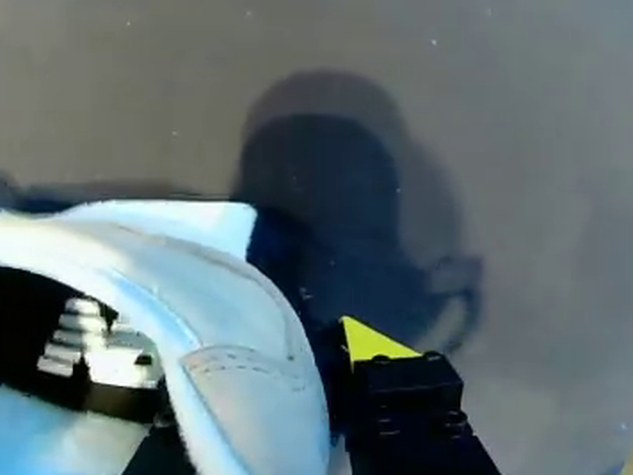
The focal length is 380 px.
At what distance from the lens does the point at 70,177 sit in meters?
0.150

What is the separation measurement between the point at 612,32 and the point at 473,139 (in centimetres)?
13.0

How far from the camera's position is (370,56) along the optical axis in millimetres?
147

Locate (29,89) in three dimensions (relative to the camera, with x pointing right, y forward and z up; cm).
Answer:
(-15.2, 14.3, 7.0)

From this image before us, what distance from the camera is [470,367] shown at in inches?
6.49

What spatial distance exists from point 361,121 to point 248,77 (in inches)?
2.05

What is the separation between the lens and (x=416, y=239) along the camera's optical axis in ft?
0.514

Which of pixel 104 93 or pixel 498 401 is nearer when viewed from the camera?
pixel 104 93

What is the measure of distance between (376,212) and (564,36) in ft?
0.468

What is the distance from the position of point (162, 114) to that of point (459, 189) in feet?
0.439

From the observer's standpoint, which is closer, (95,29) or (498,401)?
(95,29)

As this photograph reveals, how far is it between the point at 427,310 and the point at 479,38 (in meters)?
0.128

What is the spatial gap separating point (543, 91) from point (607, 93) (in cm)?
5.0

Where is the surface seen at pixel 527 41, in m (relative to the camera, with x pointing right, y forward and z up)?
(0.107, 0.147, 0.093)

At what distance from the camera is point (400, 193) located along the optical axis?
15.4 centimetres

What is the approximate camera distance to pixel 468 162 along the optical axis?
0.153 m

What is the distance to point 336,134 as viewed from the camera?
15.1cm

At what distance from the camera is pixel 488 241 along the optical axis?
15.8cm

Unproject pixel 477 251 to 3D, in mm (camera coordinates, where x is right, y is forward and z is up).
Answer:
(72, 158, -8)

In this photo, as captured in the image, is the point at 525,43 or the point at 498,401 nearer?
the point at 525,43

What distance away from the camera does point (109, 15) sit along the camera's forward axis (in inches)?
5.53
